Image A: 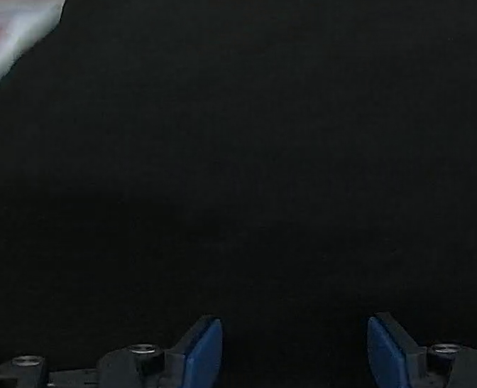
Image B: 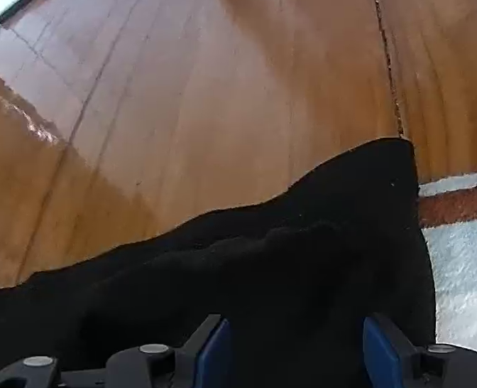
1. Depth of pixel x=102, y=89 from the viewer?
Approximately 22.2 in
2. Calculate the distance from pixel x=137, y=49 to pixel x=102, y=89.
Approximately 2.4 in
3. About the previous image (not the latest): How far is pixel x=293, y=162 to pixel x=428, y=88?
Approximately 3.3 in
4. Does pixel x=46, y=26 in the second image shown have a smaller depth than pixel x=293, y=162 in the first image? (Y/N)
N
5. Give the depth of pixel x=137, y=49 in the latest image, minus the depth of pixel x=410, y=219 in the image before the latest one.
15.5 in
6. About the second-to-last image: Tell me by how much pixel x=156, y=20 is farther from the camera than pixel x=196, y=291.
Approximately 6.4 in
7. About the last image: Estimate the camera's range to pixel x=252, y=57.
Approximately 16.1 in
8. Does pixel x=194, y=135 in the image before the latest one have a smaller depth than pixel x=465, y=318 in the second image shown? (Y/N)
N
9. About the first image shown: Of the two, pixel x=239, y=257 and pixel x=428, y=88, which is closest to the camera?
Pixel x=239, y=257
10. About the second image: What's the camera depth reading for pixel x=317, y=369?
Approximately 6.8 in
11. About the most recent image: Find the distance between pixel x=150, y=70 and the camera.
Approximately 20.2 in
